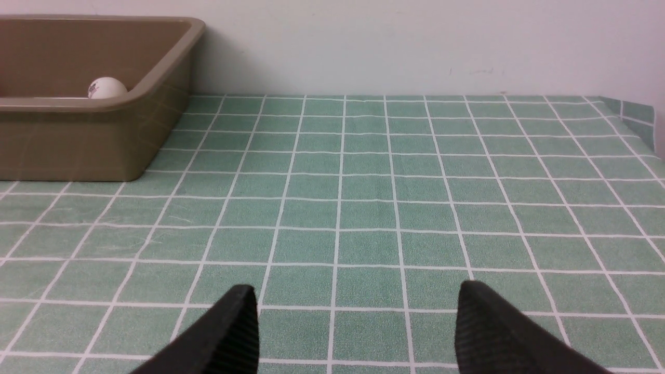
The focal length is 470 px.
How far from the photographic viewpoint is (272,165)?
1.432ft

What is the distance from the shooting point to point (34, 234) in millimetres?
359

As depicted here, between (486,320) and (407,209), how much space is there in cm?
28.7

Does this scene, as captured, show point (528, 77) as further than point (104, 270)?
Yes

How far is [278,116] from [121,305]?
10.85 inches

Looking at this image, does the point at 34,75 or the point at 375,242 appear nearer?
the point at 375,242

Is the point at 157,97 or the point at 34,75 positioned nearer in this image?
the point at 157,97

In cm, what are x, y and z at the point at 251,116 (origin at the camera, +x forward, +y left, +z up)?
(52.0, 10.1, 8.8)

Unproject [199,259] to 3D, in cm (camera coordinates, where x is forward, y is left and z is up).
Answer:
(33.5, 10.2, -4.6)

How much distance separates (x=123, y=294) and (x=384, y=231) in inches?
7.29

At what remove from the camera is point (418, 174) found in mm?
424

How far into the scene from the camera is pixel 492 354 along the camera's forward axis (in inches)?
3.71

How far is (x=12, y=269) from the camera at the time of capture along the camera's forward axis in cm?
32.9

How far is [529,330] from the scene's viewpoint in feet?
0.296

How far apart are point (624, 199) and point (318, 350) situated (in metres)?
0.289

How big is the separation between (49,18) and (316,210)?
355 millimetres

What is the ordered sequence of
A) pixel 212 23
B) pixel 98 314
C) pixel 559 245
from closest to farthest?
1. pixel 98 314
2. pixel 559 245
3. pixel 212 23

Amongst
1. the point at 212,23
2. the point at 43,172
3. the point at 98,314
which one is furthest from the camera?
the point at 212,23

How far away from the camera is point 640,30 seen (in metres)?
0.503

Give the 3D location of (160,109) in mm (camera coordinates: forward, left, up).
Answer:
(432, 166, 79)

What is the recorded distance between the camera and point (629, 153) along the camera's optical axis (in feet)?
1.488

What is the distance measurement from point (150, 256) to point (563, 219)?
1.027ft

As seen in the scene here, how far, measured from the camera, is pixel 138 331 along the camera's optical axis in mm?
286
